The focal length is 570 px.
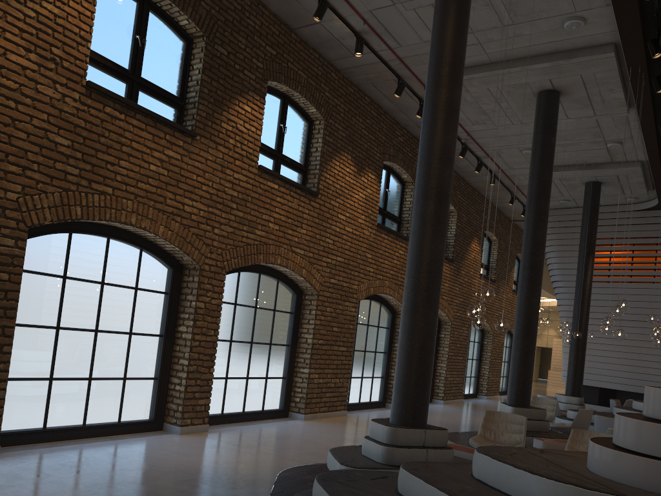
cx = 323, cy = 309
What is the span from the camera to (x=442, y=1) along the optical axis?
582 cm

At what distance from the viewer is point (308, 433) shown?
28.2ft

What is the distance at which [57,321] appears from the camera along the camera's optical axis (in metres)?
6.30

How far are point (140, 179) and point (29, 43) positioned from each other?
5.61ft

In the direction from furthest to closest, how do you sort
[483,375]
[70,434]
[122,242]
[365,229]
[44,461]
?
[483,375]
[365,229]
[122,242]
[70,434]
[44,461]

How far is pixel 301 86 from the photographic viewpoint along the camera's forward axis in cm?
910

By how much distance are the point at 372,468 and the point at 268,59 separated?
617cm

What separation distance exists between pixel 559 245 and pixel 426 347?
13.5m

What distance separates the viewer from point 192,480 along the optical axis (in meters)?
5.41

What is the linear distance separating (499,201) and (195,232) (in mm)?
12411

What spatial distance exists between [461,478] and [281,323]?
21.2ft

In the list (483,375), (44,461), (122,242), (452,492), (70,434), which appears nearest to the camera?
(452,492)

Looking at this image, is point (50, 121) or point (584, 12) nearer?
point (50, 121)

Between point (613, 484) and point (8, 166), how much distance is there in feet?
18.3

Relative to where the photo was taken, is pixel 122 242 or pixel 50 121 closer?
pixel 50 121

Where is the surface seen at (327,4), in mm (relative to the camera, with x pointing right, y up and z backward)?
(51, 4155, -7763)

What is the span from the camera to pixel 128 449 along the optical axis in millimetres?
6317

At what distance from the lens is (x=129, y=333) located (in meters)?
7.10

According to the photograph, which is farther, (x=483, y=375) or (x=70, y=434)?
(x=483, y=375)

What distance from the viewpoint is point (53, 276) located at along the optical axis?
6.22 m

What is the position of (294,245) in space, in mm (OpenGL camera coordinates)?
(-485, 1036, -9234)

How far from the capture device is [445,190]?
5709 mm

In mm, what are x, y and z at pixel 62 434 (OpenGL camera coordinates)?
(-2933, -1401, -6397)
